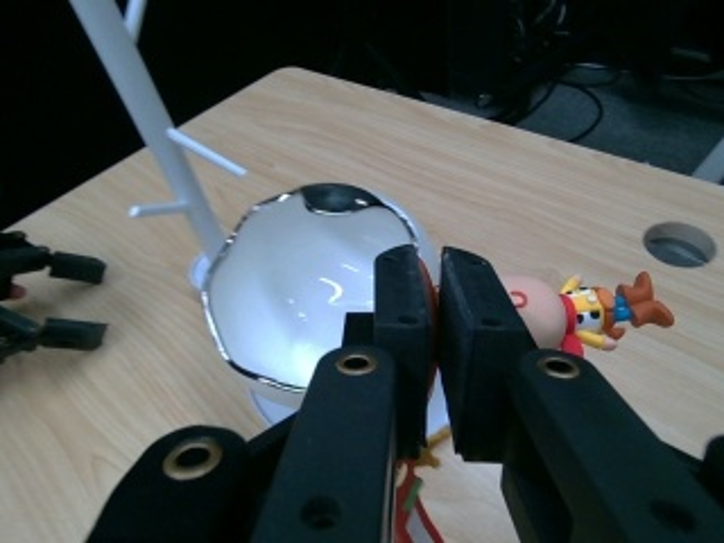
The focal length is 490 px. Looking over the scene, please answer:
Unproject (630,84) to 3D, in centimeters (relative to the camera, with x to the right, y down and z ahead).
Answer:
(92.0, -64.1, 163.1)

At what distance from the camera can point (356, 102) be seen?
579 mm

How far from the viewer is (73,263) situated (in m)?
0.416

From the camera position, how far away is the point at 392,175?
1.554 feet

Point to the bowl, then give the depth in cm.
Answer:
(299, 283), 32.6 cm

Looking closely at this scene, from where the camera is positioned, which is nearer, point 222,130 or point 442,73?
point 222,130

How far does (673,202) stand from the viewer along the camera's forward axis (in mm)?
386

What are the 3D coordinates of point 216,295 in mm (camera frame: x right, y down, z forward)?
(-83, 14, 287)

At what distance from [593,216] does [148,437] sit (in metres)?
0.368

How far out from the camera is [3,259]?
14.63 inches

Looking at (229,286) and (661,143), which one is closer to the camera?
(229,286)

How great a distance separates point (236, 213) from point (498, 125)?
0.278 meters

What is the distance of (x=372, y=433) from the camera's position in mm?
60

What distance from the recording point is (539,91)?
5.532 feet

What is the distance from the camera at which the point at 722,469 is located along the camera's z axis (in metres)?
0.054

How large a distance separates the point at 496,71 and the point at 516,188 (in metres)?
1.232

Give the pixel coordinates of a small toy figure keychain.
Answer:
(589, 308)

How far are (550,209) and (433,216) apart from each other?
0.099 metres

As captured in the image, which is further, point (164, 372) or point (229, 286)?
point (164, 372)
